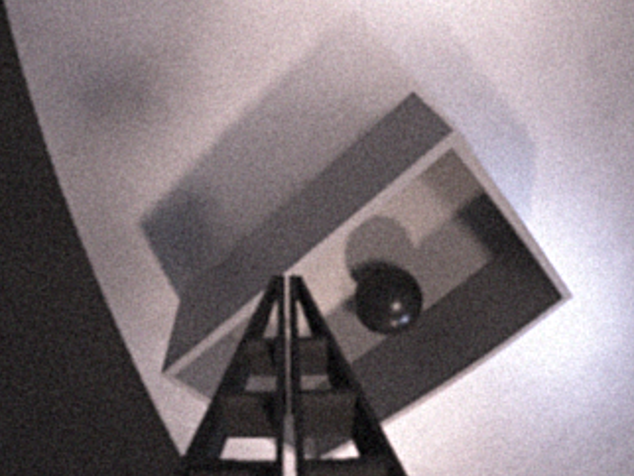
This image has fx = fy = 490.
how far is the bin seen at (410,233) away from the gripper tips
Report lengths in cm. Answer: 17.6 cm.
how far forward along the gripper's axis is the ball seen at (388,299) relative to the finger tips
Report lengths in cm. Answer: 10.6 cm.
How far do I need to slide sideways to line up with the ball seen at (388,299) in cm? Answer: Right 5.9 cm.
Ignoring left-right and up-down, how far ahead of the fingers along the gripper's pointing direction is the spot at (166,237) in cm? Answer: 14.7 cm.
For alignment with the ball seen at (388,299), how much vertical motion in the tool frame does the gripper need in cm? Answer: Down 8.8 cm.
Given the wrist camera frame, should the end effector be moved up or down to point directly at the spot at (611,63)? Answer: Up.
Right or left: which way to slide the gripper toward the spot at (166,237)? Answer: Left.
